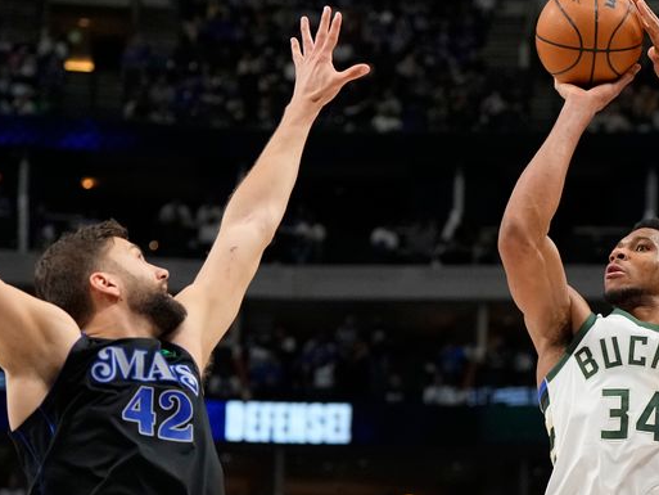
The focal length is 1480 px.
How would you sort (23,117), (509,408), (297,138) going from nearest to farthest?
(297,138)
(509,408)
(23,117)

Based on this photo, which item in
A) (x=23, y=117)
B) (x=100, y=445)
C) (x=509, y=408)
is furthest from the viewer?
(x=23, y=117)

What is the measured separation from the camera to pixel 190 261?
30281mm

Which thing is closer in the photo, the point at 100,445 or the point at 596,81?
the point at 100,445

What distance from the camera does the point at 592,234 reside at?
30418 mm

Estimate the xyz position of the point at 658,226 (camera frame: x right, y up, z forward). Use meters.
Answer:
(1.37, 0.09, 6.19)

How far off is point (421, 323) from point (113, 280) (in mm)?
30052

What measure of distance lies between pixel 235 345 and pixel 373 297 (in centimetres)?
350

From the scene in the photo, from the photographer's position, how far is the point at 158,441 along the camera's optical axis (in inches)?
167

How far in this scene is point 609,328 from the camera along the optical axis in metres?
5.83

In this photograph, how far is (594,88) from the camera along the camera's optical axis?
6166mm

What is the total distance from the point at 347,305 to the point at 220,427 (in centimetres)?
707

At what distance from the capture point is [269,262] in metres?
31.1

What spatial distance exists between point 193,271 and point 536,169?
965 inches

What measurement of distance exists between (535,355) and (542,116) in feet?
22.2

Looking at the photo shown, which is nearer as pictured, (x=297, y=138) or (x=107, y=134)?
(x=297, y=138)

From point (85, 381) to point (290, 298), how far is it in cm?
2749

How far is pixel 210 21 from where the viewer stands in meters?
34.7

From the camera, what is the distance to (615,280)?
5997 mm

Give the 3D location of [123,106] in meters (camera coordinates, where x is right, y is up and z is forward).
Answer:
(-4.43, 3.05, 32.01)

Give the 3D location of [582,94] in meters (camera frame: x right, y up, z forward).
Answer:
(1.03, 0.62, 6.04)

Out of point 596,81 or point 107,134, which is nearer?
point 596,81

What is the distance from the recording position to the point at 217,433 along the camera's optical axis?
27.1 metres
